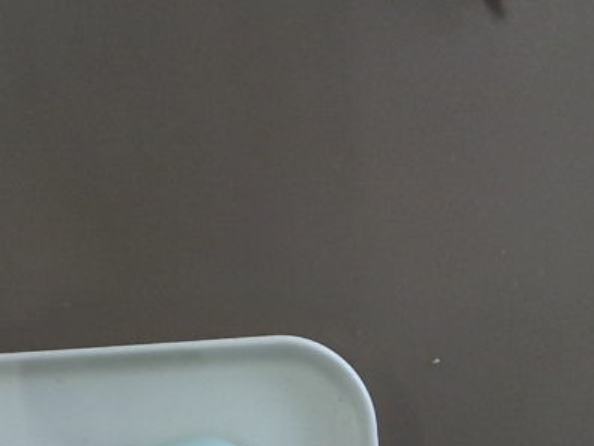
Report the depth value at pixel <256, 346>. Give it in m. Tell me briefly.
Maybe 0.268 meters.

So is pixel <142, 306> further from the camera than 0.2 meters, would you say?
Yep.

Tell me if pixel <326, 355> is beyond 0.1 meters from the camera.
Yep.

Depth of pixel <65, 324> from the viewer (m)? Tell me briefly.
Maybe 0.281 meters.

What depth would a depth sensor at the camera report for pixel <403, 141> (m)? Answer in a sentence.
The camera is 0.266 meters from pixel <403, 141>.

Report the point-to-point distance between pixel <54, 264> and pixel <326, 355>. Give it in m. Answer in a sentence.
It comes to 0.118 meters.

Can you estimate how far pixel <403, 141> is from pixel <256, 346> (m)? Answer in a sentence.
They're about 0.097 meters apart.

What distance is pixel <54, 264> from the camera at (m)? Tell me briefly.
Somewhere near 0.281 meters.

